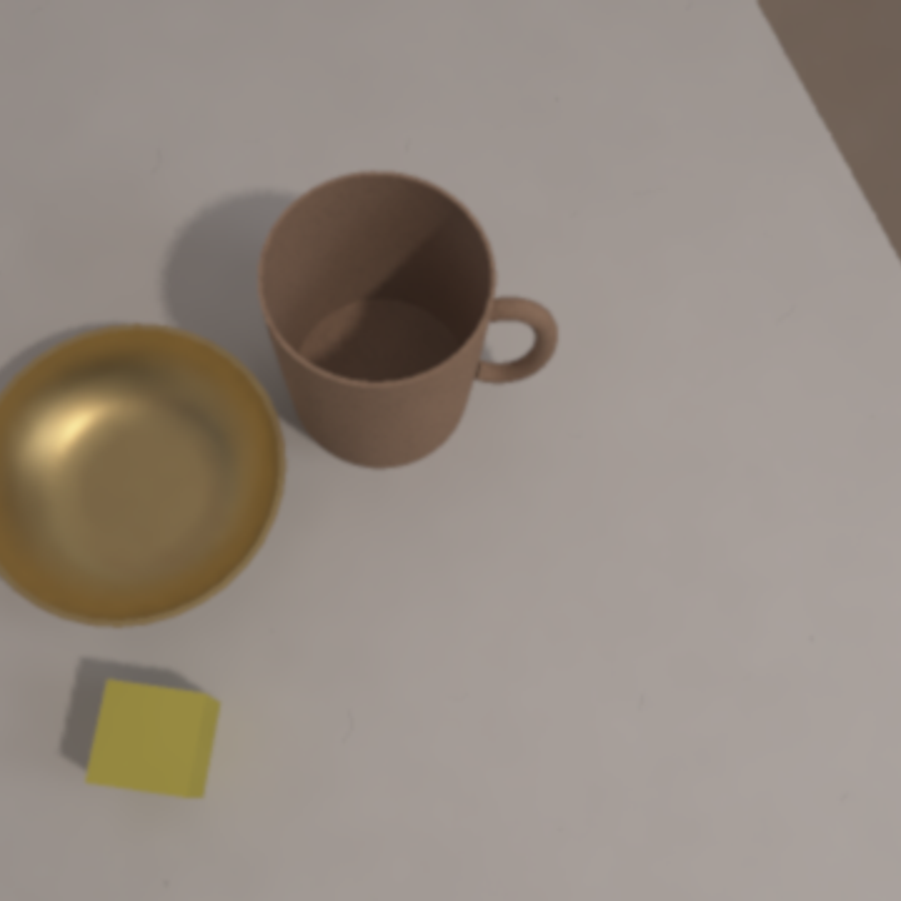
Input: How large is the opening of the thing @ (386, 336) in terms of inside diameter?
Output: 8.8 cm
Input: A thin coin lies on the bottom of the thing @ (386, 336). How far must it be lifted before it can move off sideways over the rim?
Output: 10.7 cm
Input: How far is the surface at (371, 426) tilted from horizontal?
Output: 88 deg
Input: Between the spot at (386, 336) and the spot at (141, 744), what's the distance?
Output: 21.7 cm
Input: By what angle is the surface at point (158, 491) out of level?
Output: 0 deg
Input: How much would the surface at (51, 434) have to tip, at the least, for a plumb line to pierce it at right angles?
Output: 38 deg
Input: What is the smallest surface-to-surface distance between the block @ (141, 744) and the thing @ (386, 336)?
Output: 12.1 cm
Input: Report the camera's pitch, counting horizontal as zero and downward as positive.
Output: 72 deg
